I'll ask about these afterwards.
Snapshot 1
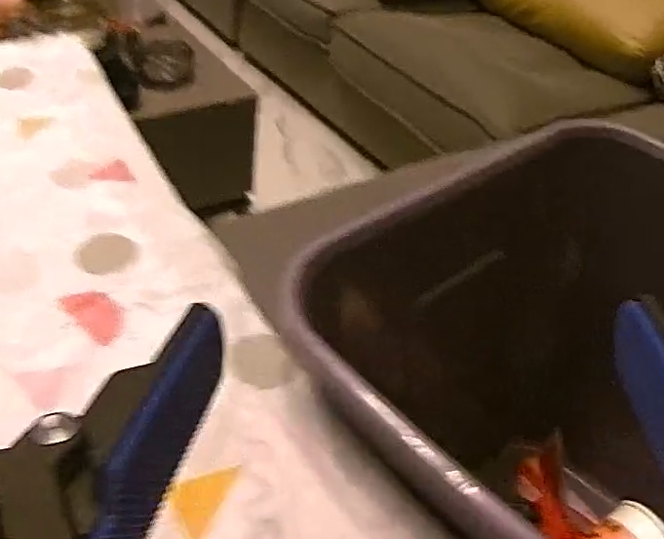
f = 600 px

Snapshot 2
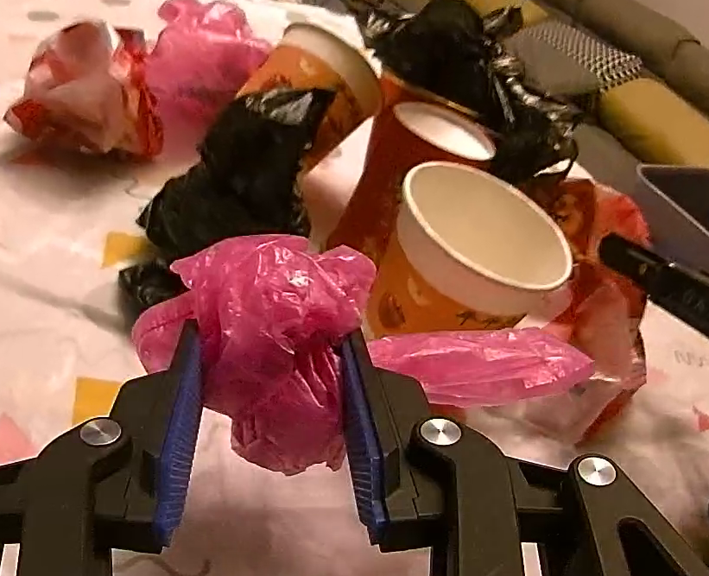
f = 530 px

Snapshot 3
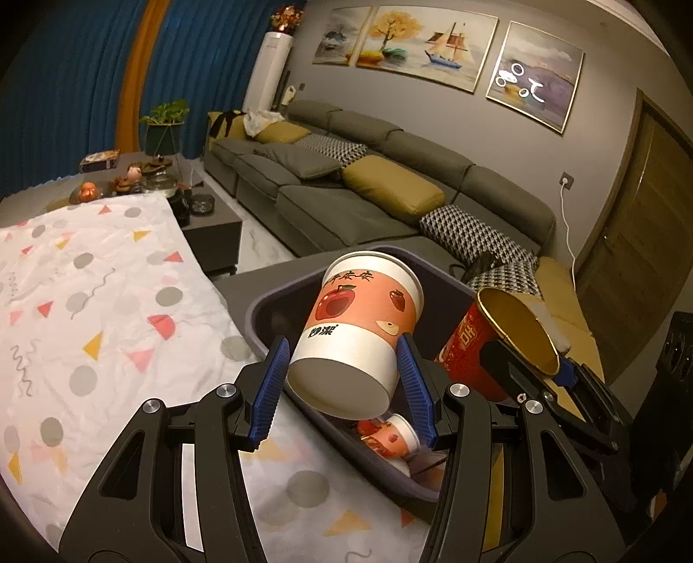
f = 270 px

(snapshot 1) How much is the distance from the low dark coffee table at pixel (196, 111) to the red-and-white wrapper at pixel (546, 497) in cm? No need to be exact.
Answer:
It comes to 75 cm.
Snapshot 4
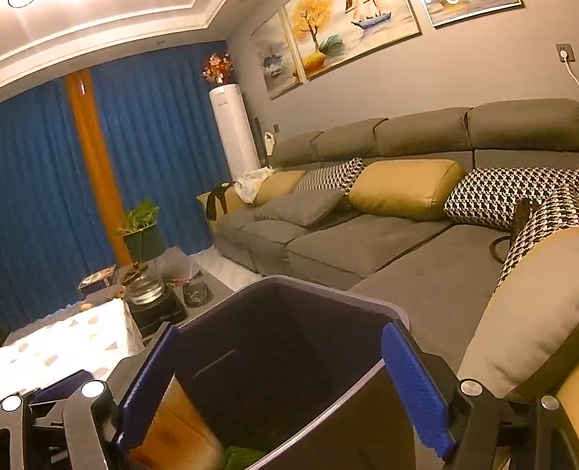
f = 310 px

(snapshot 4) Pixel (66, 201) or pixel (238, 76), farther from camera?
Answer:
Probably pixel (238, 76).
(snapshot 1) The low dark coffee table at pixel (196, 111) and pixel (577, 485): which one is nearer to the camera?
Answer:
It's pixel (577, 485).
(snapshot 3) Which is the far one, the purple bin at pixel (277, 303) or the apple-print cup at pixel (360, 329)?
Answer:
The purple bin is the more distant one.
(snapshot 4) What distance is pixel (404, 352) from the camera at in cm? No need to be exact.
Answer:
It's 10 cm away.
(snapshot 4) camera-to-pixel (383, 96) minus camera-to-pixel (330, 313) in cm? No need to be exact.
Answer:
Pixel (383, 96) sits 158 cm further back.
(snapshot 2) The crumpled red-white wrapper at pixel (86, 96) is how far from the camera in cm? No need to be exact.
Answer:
The depth is 22 cm.
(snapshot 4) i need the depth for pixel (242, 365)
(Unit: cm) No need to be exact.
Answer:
34 cm, roughly.
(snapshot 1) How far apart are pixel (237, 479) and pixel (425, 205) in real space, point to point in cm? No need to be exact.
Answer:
Straight line: 14 cm.
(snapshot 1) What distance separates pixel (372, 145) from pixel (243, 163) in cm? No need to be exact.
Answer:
Straight line: 53 cm.
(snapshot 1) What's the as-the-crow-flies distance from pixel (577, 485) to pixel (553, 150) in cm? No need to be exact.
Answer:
Straight line: 26 cm.
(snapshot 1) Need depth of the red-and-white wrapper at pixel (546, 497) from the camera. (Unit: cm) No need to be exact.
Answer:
35 cm or so.
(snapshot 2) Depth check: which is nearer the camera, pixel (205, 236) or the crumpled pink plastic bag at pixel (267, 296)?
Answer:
The crumpled pink plastic bag at pixel (267, 296), I think.
